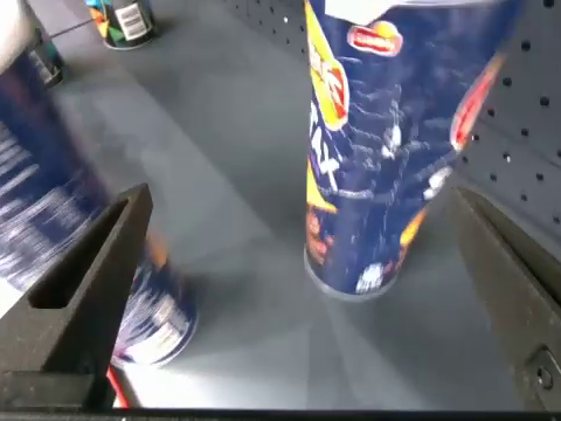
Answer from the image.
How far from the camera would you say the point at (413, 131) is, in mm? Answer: 134 mm or so.
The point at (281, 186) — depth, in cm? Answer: The depth is 31.5 cm.
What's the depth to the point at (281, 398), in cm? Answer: Approximately 22.7 cm.
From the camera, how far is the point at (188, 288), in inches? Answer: 10.7 in from the camera.
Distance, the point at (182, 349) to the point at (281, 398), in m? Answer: Around 0.070 m.
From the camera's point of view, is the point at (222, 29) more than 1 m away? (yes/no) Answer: No.
